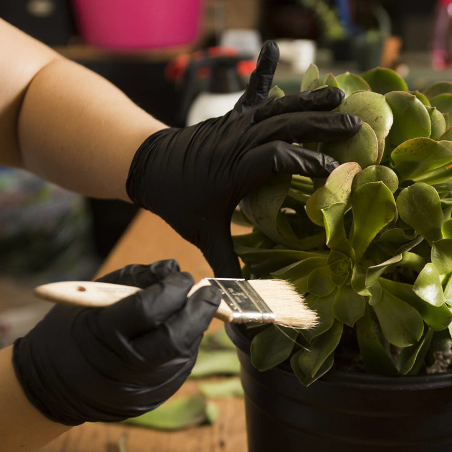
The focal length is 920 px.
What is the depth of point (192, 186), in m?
0.76
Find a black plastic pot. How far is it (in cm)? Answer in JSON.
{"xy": [382, 405], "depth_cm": 65.4}
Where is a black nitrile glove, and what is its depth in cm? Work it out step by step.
Location: (234, 159)
Edge pixels: (155, 212), (338, 89)
Span in the image = sqrt((338 - 155)^2 + (212 - 89)^2) = 220 px
True span ≈ 18.1 cm
Distance = focal length * true span / span in the image = 920 * 18.1 / 220 = 75.7 cm
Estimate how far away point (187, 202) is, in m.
0.77
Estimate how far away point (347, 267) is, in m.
0.69
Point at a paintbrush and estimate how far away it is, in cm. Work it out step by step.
Location: (230, 309)
Edge pixels: (34, 289), (316, 314)
Span in the image = sqrt((316 - 34)^2 + (314 - 289)^2) = 283 px
True span ≈ 19.7 cm
Distance = focal length * true span / span in the image = 920 * 19.7 / 283 = 64.0 cm
